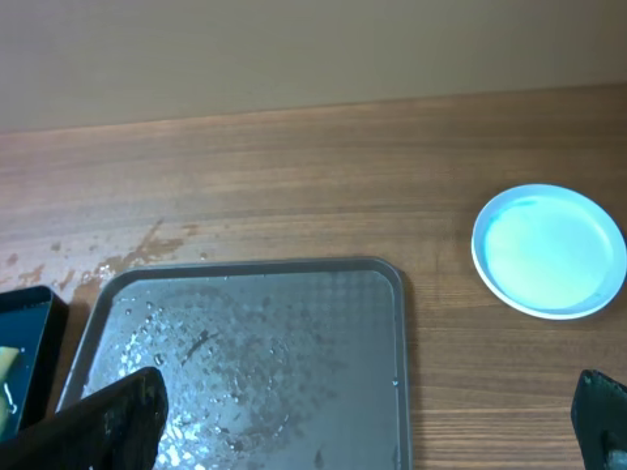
Which way is the tray at (289, 353) from the fingertips, left or right, and how far in inches? A rough figure will do. Answer: Left 4in.
Is the tray at (289, 353) beyond where the jaws end up after a 7.2in advance along their pointing direction? (Y/N) Answer: Y.
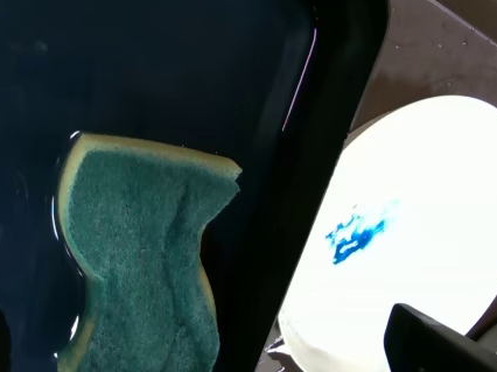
Which way is the sponge at (139, 260) from the fingertips, left or right, and how far in inches? A rough figure will do. Answer: Left 1in.
Is the sponge at (139, 260) beyond where the jaws end up after a 3in advance along their pointing direction? (Y/N) Answer: N.
